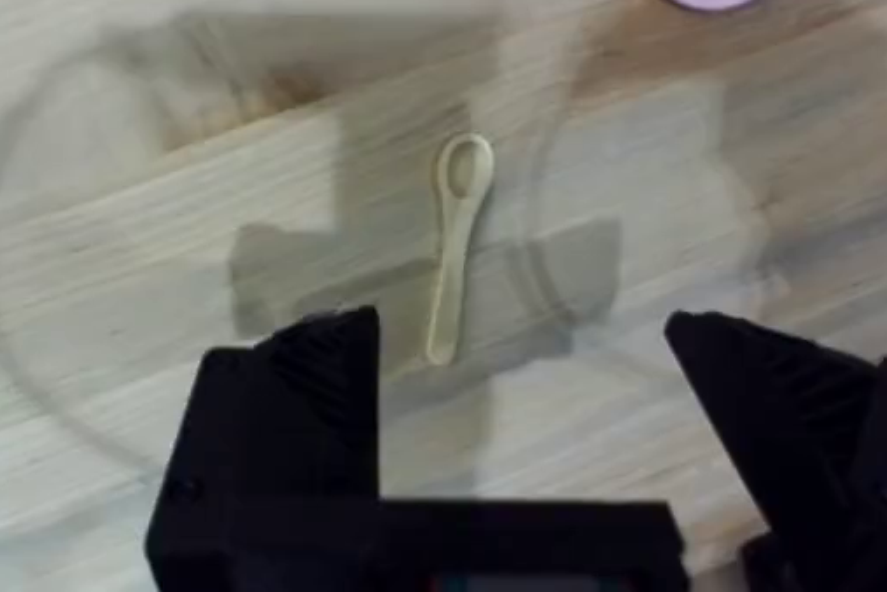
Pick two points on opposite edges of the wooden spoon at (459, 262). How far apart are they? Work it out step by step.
True size ≈ 10.6 cm
Endpoints: (455, 354), (466, 133)
Apparent size = sqrt((466 - 455)^2 + (354 - 133)^2) = 221 px
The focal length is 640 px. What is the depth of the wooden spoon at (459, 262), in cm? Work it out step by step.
Distance from the camera = focal length * true size / apparent size = 640 * 10.6 / 221 = 30.7 cm
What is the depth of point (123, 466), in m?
0.30
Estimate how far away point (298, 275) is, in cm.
29.6
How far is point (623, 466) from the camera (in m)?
0.35
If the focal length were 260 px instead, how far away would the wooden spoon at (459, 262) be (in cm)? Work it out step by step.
Distance from the camera = focal length * true size / apparent size = 260 * 10.6 / 221 = 12.5 cm
